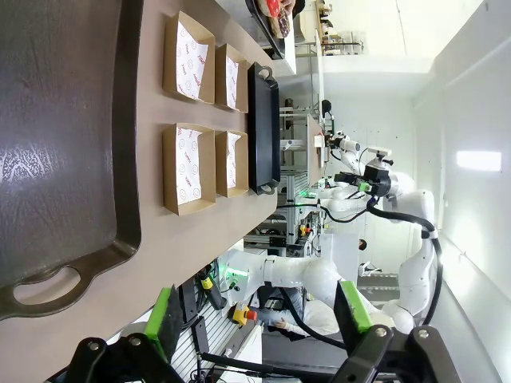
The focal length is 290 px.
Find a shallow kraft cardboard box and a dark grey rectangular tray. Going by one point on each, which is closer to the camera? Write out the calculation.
Shallow kraft cardboard box: at (206, 139), depth ≈ 54.0 cm
Dark grey rectangular tray: at (69, 215), depth ≈ 26.5 cm
Depths: 26.5 < 54.0
Answer: dark grey rectangular tray
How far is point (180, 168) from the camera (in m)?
0.48
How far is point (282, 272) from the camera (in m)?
0.99
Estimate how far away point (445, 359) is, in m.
0.07
